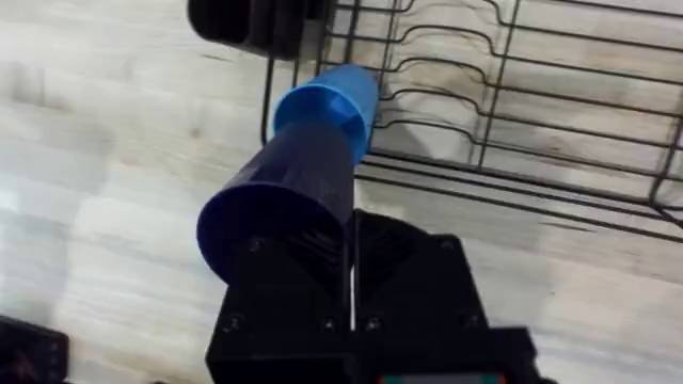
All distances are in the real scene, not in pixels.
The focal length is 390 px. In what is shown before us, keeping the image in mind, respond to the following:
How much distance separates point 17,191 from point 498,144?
0.572 meters

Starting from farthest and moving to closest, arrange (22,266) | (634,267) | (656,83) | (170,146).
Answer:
(22,266), (170,146), (634,267), (656,83)

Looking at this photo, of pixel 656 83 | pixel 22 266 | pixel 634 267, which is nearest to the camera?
pixel 656 83

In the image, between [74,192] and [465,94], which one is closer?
[465,94]

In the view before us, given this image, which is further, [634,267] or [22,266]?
[22,266]

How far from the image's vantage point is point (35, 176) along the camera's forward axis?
479 mm

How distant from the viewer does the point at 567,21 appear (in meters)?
0.356

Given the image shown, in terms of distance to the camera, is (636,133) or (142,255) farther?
(142,255)

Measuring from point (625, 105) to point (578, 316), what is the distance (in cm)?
21.2

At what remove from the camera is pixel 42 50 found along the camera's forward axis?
1.484 feet

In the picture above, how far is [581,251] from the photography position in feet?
1.270

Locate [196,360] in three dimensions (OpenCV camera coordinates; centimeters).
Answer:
(-18.4, 21.5, 48.2)

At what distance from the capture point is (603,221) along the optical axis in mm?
377

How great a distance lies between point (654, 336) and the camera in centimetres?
38.9

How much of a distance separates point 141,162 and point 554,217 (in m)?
0.451

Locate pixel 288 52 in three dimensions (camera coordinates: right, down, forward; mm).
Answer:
(-51, -119, 347)

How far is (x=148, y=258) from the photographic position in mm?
471

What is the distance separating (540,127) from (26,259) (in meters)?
0.630

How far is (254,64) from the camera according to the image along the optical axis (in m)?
0.412

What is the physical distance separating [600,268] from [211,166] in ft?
1.375

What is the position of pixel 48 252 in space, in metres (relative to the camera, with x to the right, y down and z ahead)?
(-0.377, 0.084, 0.494)

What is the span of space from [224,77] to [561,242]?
38.8cm

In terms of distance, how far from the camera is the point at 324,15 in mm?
373
